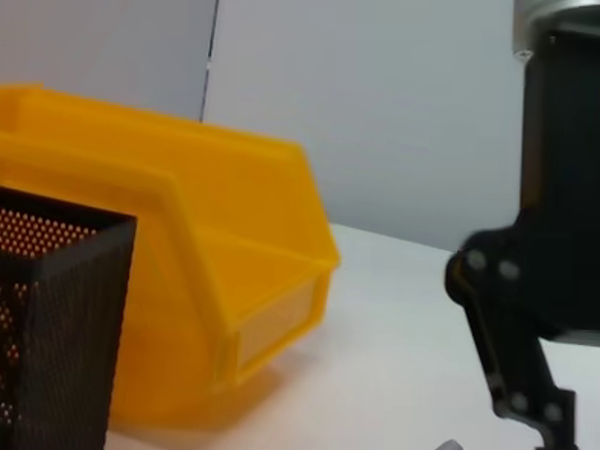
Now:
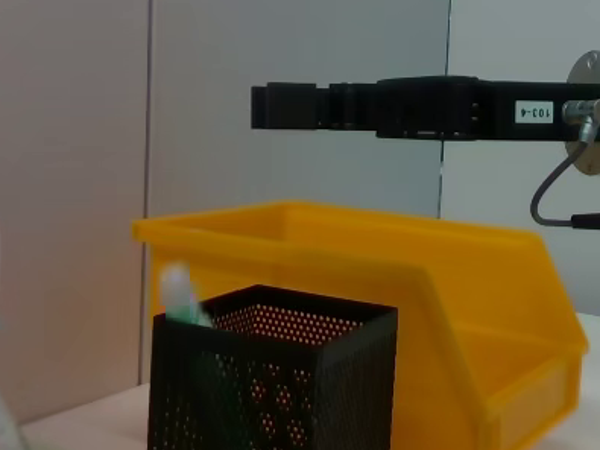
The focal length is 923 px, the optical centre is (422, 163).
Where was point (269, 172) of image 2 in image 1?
[5, 51]
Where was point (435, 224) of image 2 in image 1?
[193, 126]
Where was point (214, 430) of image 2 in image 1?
out of view
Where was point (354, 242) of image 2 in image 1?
[98, 139]
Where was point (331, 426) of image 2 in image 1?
[49, 342]
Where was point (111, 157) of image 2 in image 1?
out of view
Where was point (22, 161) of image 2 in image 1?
out of view
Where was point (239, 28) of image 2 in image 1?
out of view
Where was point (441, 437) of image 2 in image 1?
[176, 350]
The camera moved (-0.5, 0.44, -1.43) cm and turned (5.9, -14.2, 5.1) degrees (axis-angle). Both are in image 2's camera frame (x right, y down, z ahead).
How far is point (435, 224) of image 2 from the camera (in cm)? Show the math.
Same point in image 1: (193, 126)
Lens distortion: small
Without the rotation = (193, 126) rotated by (-5.9, 14.2, -5.1) degrees = (428, 231)
Parallax in x = 428 - 435 = -7 px, too small to triangulate
Depth ≈ 56.8 cm
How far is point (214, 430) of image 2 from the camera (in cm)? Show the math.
Same point in image 1: out of view, so can't triangulate
Depth ≈ 34.0 cm
